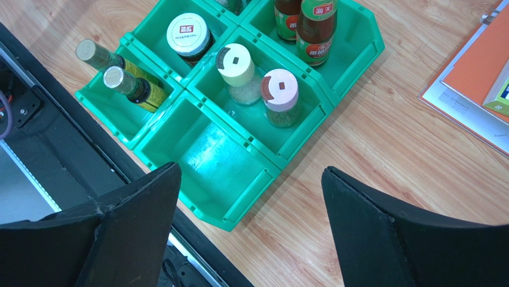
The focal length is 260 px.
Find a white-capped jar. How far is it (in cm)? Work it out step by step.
Position in the image: (235, 67)
Edges: (225, 81), (255, 66)
Apparent size = sqrt((255 - 225)^2 + (81 - 66)^2) = 34 px
Real size ≈ 4.5 cm
Depth = focal length * real size / apparent size = 260 * 4.5 / 34 = 34.4 cm
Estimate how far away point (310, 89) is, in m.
0.36
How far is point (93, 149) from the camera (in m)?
0.47
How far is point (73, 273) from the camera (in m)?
0.06
